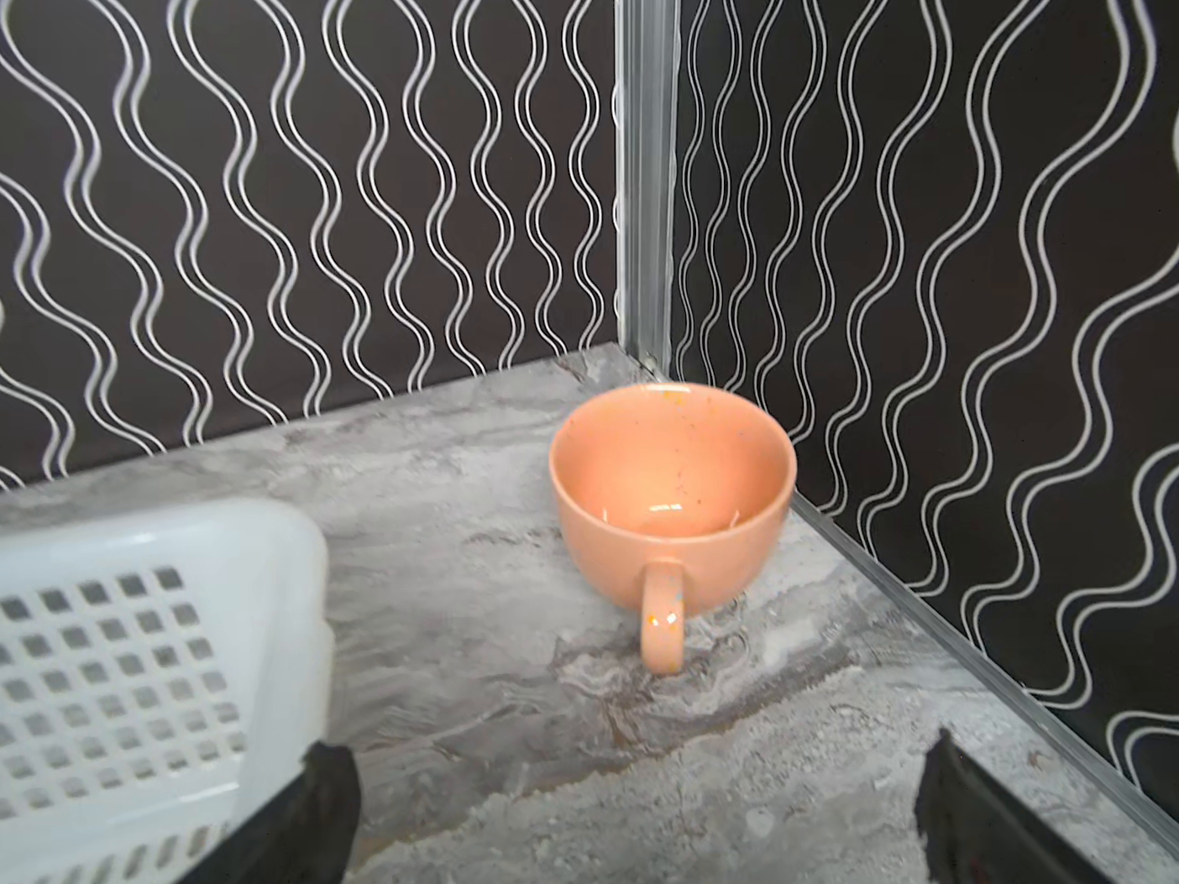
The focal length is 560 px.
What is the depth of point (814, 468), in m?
0.42
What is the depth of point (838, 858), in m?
0.21
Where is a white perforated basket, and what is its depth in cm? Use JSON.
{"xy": [39, 665], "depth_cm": 18.5}
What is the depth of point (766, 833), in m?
0.21
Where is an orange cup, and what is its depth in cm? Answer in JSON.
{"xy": [672, 480], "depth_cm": 33.0}
